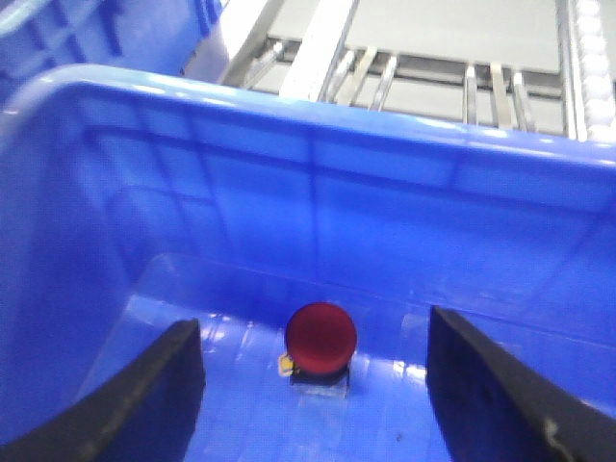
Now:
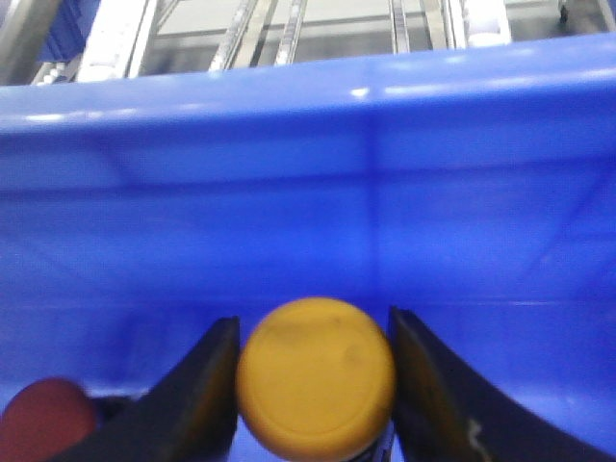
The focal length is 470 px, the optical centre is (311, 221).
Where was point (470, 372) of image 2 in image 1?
on the gripper
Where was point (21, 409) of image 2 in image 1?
[320, 317]
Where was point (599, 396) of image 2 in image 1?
out of view
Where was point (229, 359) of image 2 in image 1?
on the gripper
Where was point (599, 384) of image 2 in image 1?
out of view
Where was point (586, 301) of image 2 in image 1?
out of view
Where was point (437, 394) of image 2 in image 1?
on the gripper
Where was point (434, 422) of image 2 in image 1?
on the gripper
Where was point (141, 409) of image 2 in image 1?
on the gripper
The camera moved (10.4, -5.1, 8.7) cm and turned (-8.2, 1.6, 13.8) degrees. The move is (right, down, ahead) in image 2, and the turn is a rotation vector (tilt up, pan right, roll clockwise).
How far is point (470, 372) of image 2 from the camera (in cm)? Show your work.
Same point in image 1: it moves with the camera, so can't triangulate
Depth by eye ≈ 8.5 cm
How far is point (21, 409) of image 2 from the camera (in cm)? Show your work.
Same point in image 1: (320, 317)
Lens distortion: small
With the camera's turn undone = (320, 317) rotated by (8.2, -1.6, -13.8) degrees = (321, 246)
Shift in x = 321 - 21 = 300 px
Pixels from centre = 321 - 311 = 10 px
Depth = (focal length * move right - pixels from centre * move ahead) / shift = (470 * 10.4 - 10 * 8.7) / 300 = (4888 - 87) / 300 = 4801 / 300 = 16.0 cm
